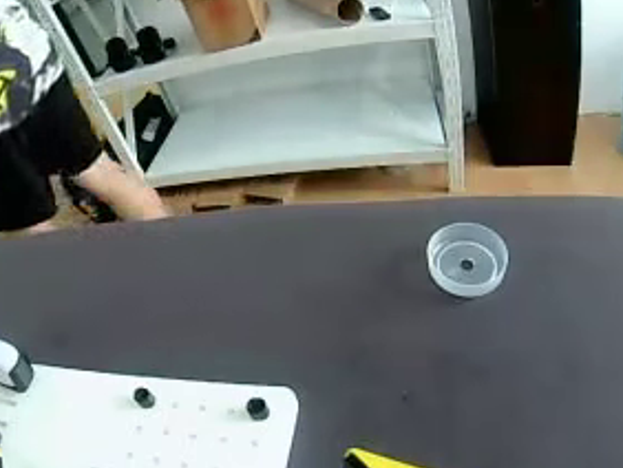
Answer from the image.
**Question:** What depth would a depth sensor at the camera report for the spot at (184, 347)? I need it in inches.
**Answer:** 12.9 inches

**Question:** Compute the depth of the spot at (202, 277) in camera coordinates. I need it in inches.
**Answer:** 14.9 inches

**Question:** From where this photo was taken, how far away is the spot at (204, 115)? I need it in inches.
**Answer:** 75.3 inches

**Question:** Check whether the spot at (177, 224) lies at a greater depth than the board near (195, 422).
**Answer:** Yes

